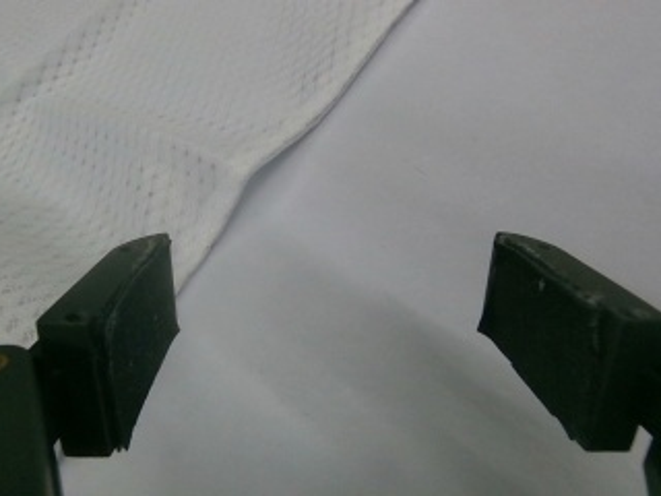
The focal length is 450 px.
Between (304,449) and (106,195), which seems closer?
(304,449)

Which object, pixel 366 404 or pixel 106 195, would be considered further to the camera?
pixel 106 195

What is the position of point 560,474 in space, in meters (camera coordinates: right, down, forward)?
(0.053, 0.053, 0.107)

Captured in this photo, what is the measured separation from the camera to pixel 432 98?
17.1 centimetres

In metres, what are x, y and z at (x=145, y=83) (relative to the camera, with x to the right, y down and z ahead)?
(-0.084, -0.075, 0.198)

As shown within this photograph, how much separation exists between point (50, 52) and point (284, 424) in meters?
0.221

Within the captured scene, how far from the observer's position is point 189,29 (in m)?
0.215

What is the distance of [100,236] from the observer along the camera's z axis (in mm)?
158

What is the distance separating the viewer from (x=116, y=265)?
0.080m

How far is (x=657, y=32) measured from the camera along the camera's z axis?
0.172 meters

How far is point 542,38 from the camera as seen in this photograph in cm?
17.9

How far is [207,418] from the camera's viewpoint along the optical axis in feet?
0.403

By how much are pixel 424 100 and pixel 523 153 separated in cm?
4.2

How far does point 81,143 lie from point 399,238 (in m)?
0.140

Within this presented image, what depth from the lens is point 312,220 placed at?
0.495 ft

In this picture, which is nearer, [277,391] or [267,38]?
[277,391]

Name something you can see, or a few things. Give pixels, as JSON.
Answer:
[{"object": "mesh bag", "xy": [75, 114]}]

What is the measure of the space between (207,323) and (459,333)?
0.243 ft
